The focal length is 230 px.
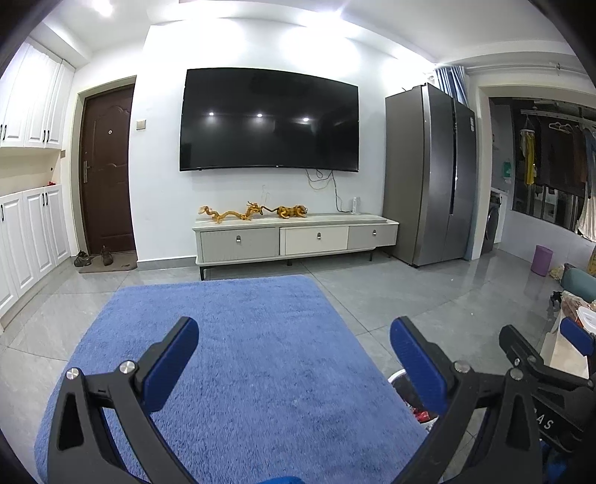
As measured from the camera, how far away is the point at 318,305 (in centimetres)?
52.0

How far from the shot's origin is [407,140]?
178.1 cm

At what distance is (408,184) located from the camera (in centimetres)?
189.5

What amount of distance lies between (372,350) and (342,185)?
1.556m

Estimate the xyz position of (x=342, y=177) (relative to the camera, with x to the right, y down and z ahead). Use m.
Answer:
(0.447, -0.699, 2.051)

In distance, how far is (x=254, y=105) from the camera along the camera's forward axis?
1.535 m

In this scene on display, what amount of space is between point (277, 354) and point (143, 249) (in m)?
1.830

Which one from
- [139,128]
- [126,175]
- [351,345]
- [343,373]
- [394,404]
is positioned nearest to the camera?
[394,404]

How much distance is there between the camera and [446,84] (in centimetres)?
172.2

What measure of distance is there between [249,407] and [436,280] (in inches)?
75.80

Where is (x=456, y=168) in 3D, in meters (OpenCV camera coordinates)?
(1.579, -0.809, 1.713)

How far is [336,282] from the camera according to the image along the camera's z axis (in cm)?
169.6

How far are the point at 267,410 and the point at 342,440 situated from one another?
11.0cm

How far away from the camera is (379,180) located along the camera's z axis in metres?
2.199

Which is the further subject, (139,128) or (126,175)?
(126,175)

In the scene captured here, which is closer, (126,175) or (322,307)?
(322,307)

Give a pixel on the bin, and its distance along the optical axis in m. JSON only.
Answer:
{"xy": [404, 387], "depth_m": 0.532}

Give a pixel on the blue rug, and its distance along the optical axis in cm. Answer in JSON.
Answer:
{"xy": [238, 357], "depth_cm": 35.2}

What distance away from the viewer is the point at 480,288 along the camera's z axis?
1.521m
